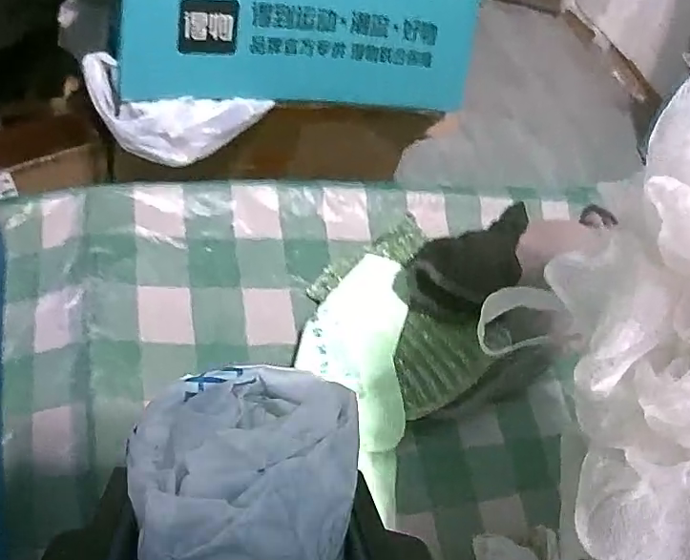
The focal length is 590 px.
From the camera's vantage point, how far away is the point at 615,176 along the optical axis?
1250mm

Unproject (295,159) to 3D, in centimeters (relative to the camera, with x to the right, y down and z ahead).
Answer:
(-5.1, -12.9, 61.7)

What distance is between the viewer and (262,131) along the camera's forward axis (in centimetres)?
55.8

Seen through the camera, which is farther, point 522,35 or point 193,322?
point 522,35

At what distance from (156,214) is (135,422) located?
5.18 inches

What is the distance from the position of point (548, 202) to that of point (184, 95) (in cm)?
32.1

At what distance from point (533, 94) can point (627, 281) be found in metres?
1.356

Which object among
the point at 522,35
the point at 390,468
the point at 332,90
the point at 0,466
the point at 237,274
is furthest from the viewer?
the point at 522,35

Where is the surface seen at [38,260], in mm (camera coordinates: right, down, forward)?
(-173, -13, 300)

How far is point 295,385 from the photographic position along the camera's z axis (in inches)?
4.13

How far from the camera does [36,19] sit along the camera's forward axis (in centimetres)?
47.4

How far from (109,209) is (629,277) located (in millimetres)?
283

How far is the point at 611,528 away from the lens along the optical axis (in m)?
0.123

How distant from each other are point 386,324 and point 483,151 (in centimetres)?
90.0

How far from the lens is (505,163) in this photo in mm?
1131

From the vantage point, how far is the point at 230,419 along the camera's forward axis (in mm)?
97

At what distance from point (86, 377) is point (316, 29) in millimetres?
376

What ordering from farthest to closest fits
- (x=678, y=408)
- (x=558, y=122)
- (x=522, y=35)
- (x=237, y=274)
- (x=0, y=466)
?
(x=522, y=35) > (x=558, y=122) > (x=237, y=274) > (x=0, y=466) > (x=678, y=408)

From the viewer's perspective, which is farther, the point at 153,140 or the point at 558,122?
the point at 558,122

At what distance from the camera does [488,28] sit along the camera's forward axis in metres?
1.519

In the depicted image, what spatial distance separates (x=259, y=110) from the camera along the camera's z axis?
515 mm

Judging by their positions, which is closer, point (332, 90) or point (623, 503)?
point (623, 503)

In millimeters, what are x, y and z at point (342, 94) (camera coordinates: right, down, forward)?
(2, -178, 545)
